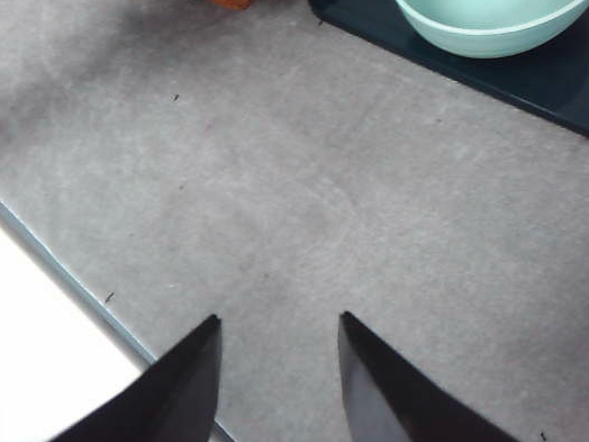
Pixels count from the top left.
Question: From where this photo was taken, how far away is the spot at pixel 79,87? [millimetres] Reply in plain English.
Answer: Roughly 424 millimeters.

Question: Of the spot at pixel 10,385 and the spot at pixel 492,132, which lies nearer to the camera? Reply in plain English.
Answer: It's the spot at pixel 492,132.

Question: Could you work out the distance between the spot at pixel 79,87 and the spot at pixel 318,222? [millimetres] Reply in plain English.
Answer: My estimate is 252 millimeters.

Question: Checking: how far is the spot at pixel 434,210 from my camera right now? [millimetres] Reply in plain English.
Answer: The spot at pixel 434,210 sits about 299 millimeters away.

